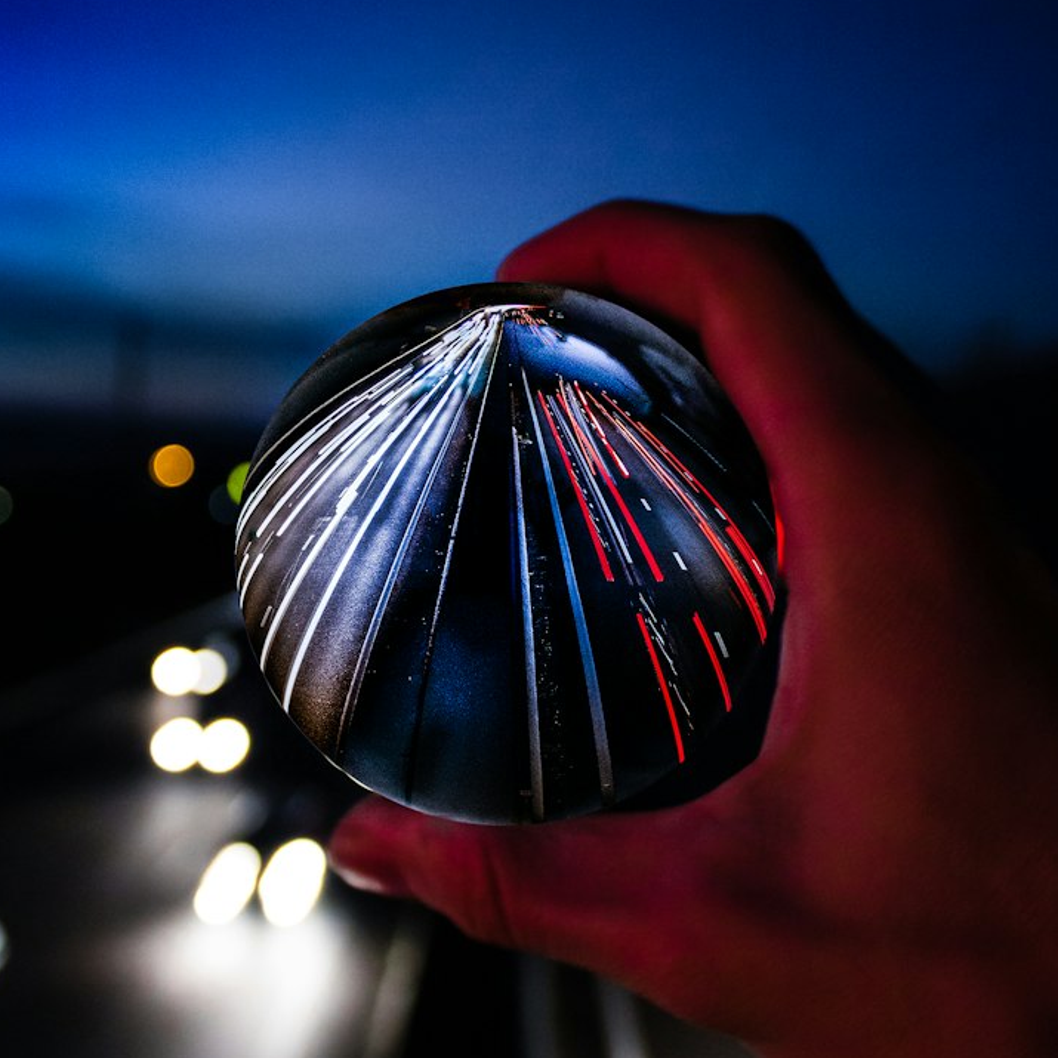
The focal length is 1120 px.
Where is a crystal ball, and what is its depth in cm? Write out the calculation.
Location: (514, 558)
Endpoints: (292, 389), (752, 749)
Size in pixels = √((752 - 292)² + (749 - 389)²) = 584 px
True size ≈ 8.0 cm
Distance from the camera = focal length · true size / size in pixels = 1120 · 8.0 / 584 = 15.3 cm
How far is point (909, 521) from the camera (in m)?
0.18
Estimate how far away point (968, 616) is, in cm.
17.8
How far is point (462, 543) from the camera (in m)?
0.15
